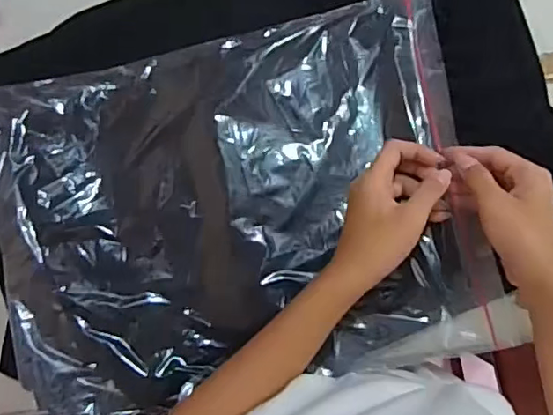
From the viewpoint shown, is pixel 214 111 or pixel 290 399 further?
pixel 214 111

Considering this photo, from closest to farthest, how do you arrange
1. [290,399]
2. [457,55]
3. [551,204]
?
[290,399]
[551,204]
[457,55]

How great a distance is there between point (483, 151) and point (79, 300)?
0.337 m

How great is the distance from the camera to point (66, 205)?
18.58 inches

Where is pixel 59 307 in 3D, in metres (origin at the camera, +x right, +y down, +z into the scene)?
(-0.176, 0.082, 0.458)

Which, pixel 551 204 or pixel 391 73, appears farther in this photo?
pixel 391 73

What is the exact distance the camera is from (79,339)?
1.512 feet

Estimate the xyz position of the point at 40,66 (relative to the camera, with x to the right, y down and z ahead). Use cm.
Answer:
(-21.0, -12.5, 51.2)

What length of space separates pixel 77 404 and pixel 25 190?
18.1cm

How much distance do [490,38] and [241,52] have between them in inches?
7.88

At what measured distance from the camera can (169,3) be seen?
518mm

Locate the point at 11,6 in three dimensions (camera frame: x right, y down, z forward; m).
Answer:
(-0.249, -0.189, 0.544)

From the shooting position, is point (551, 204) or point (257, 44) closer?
point (551, 204)

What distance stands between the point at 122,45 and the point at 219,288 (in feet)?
0.802

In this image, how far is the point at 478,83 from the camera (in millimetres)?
448

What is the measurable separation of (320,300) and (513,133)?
0.199 meters

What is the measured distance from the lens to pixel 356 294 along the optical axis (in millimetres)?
394

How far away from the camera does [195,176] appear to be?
465 mm

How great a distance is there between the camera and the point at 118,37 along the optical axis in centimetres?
52.4

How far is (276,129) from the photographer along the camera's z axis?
463 millimetres

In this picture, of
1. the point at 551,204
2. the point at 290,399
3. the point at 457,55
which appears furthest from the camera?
the point at 457,55

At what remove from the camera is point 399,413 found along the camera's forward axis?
304 millimetres

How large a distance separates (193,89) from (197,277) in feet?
0.512
